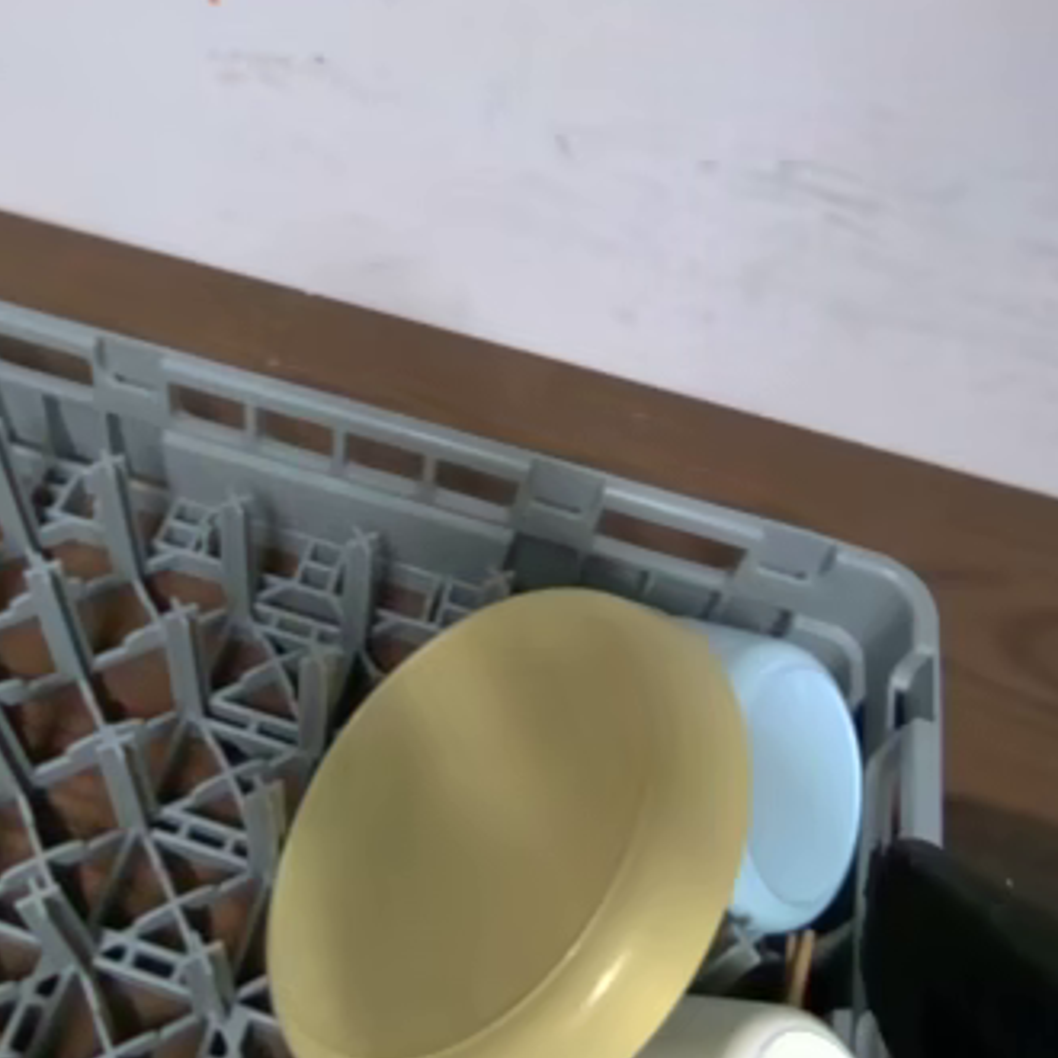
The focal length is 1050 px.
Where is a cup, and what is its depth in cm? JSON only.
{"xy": [790, 694], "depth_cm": 36.4}
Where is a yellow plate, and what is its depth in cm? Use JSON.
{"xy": [511, 857], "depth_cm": 29.5}
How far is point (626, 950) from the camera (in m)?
0.255
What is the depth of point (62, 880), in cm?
39.3
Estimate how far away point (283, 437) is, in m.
0.467
